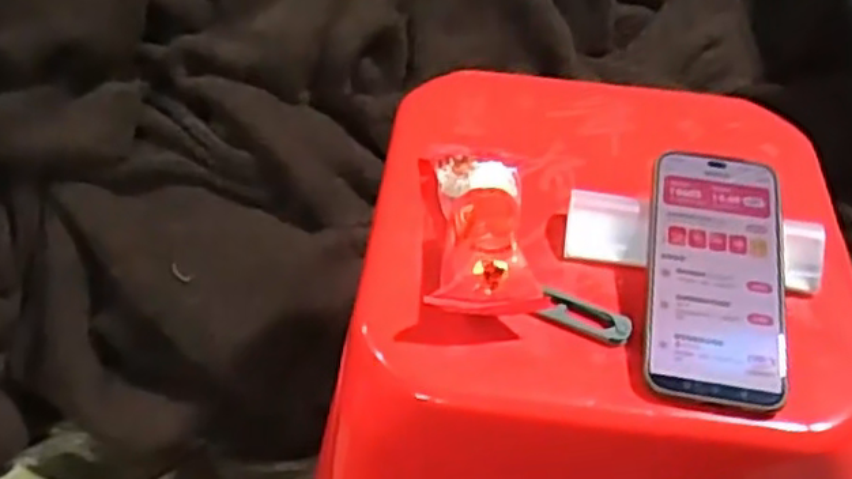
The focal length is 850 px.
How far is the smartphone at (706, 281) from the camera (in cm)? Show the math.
Edges: (721, 157), (711, 403)
Real size across the view ≈ 14.1 cm
Apparent size = sqrt((721 - 711)^2 + (403 - 157)^2) = 246 px
Depth = focal length * real size / apparent size = 850 * 14.1 / 246 = 48.7 cm
